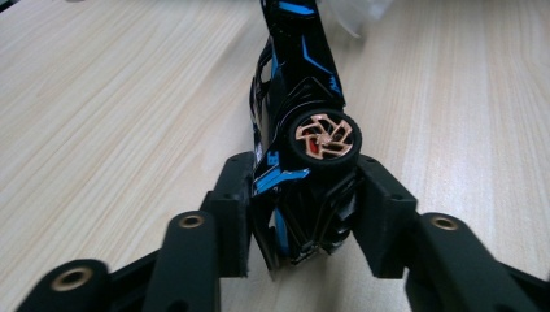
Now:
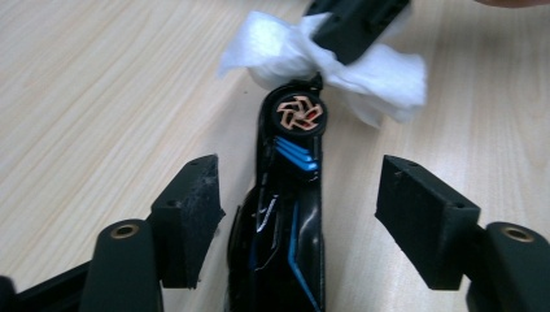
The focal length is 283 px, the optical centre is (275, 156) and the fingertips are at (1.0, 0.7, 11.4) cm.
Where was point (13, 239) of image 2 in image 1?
[16, 236]
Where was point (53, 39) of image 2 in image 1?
[67, 54]
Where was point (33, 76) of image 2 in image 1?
[46, 86]
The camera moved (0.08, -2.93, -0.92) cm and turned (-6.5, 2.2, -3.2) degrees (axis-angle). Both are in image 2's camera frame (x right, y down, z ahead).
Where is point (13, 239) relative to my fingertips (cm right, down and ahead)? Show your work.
Match in image 1: (16, 236)
Lens distortion: small
Without the rotation = (16, 236) rotated by (6.5, -2.2, 3.2) degrees = (-2, 190)
Disparity in y = 190 − 239 = -49 px
Pixels from centre = 190 − 156 = 34 px
Depth = (focal length × move down − pixels from centre × move ahead) ÷ disparity = (283 × (-2.93) − 34 × (-0.92)) ÷ (-49) = (-829.19 − (-31.28)) ÷ (-49) = -797.91 ÷ (-49) = 16.3 cm
Right of the camera ≈ -15.2 cm
Down from the camera ≈ 4.9 cm
Offset = (right, down, depth) − fingertips = (-15.2, 4.9, 16.3) − (1.0, 0.7, 11.4) = (-16.2, 4.2, 4.9) cm
Would closing now pinch that exact spot? no
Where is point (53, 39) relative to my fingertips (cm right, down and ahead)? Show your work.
Match in image 1: (67, 54)
Lens distortion: small
Without the rotation = (67, 54) rotated by (6.5, -2.2, 3.2) degrees = (46, -1)
Disparity in y = -1 − 39 = -40 px
Pixels from centre = -1 − 156 = -157 px
Depth = (focal length × move down − pixels from centre × move ahead) ÷ disparity = (283 × (-2.93) − (-157) × (-0.92)) ÷ (-40) = (-829.19 − 144.44) ÷ (-40) = -973.63 ÷ (-40) = 24.3 cm
Right of the camera ≈ -19.3 cm
Down from the camera ≈ -10.1 cm
Offset = (right, down, depth) − fingertips = (-19.3, -10.1, 24.3) − (1.0, 0.7, 11.4) = (-20.3, -10.8, 12.9) cm
Would closing now pinch that exact spot? no
